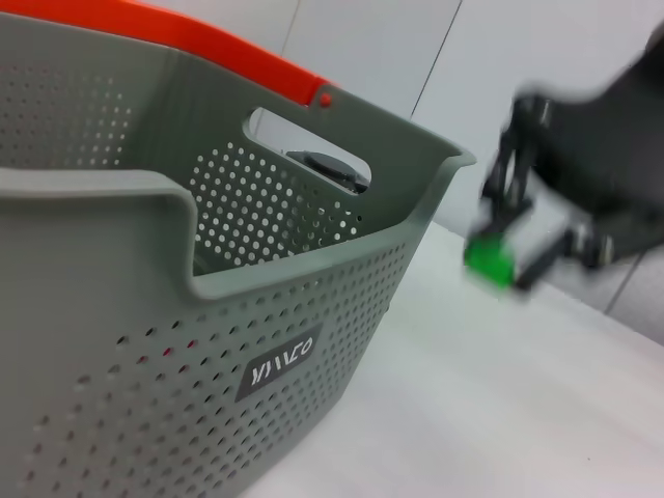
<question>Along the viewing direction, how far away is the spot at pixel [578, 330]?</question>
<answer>Approx. 0.753 m.</answer>
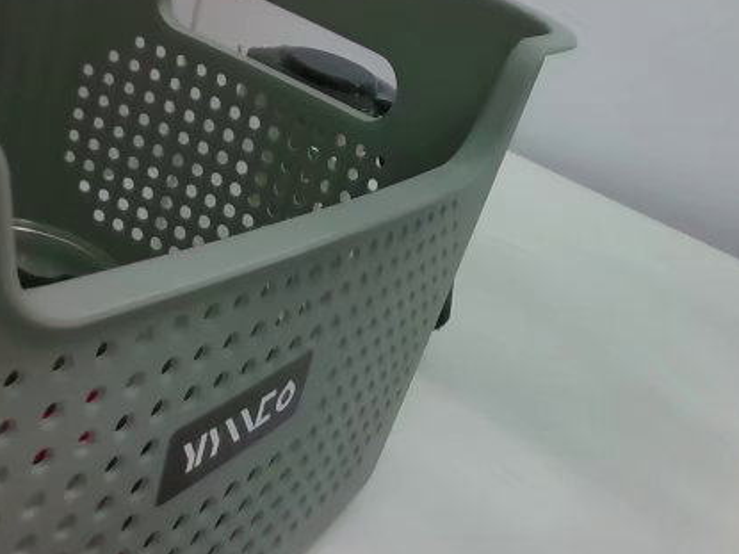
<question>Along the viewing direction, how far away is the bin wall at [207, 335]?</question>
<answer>Approx. 0.226 m.</answer>
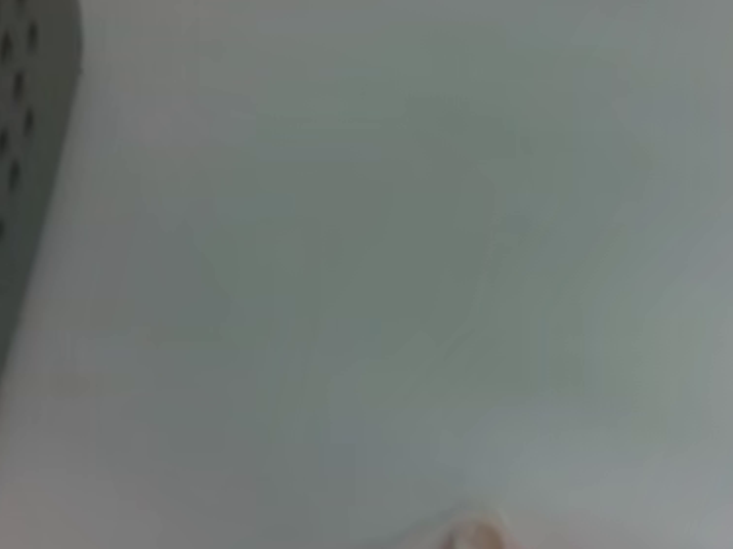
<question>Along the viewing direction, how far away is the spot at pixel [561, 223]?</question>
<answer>Approx. 0.236 m.</answer>
